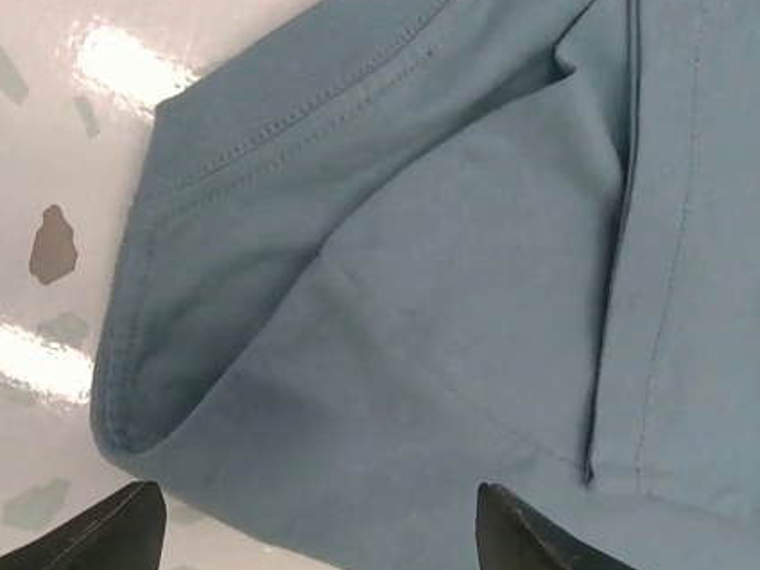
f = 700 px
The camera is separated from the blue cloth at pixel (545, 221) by 0.215 m.
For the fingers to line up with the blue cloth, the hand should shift 0.067 m right.
